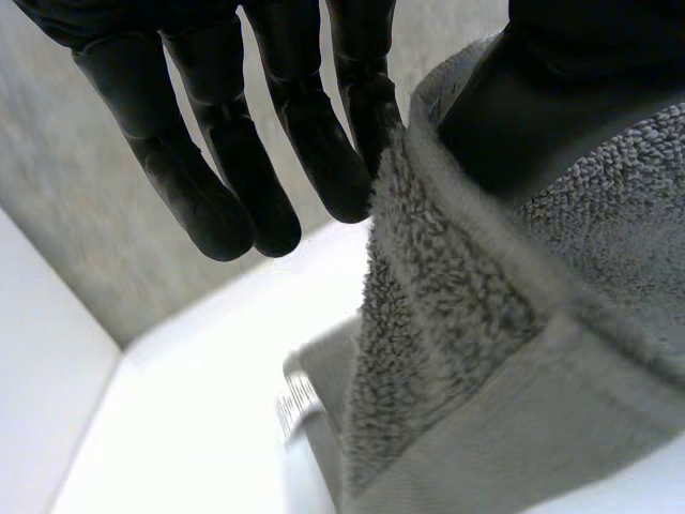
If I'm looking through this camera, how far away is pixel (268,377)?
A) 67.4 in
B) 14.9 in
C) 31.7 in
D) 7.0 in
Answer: B)
